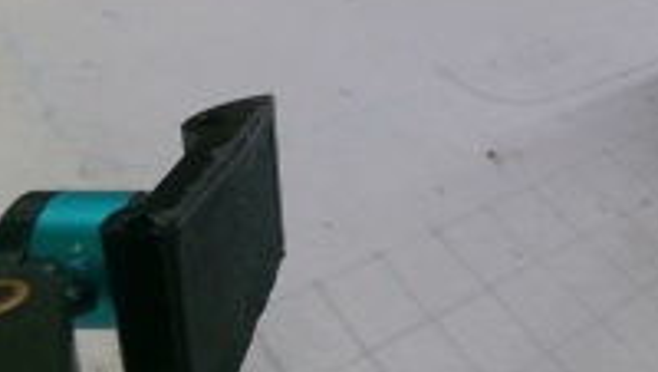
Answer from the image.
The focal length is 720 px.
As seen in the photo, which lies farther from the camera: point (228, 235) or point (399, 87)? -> Point (399, 87)
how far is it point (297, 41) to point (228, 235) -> 20.2 centimetres
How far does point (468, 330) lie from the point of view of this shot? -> 18.2 centimetres
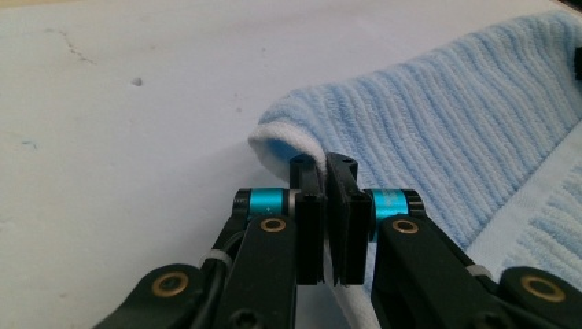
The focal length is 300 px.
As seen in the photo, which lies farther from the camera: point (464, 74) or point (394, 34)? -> Point (394, 34)
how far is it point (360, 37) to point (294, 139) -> 17.5 centimetres
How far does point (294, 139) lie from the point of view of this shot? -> 10.8 centimetres
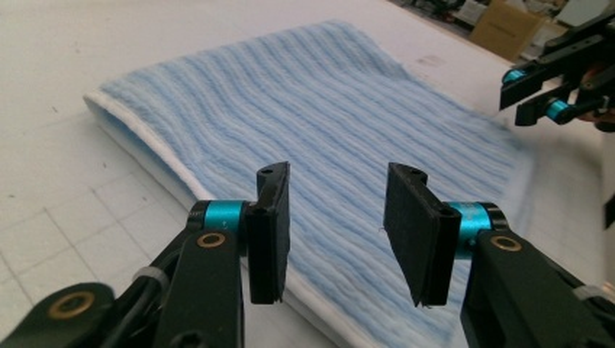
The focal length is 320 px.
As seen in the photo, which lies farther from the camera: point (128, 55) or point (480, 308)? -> Point (128, 55)
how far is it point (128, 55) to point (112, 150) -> 10.9 centimetres
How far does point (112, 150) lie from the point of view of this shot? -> 17.5 centimetres
